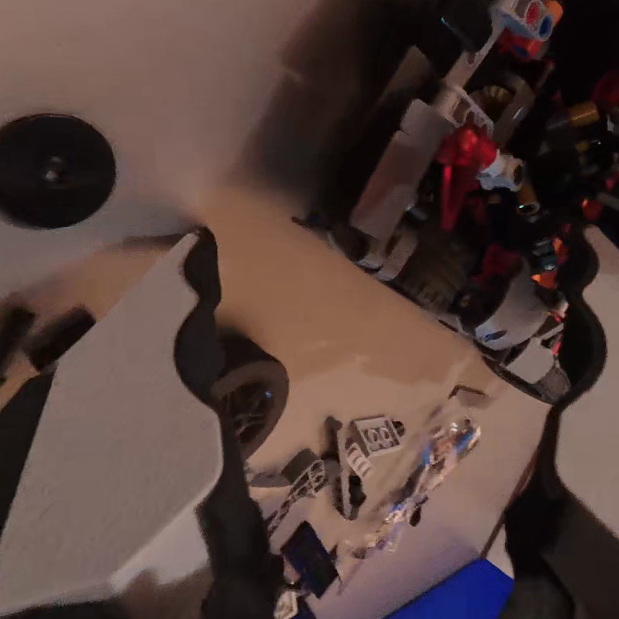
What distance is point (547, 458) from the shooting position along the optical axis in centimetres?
7.3

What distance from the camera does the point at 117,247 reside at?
144 millimetres

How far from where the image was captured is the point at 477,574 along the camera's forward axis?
18.40 inches

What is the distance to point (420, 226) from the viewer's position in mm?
146

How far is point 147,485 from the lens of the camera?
2.96 inches
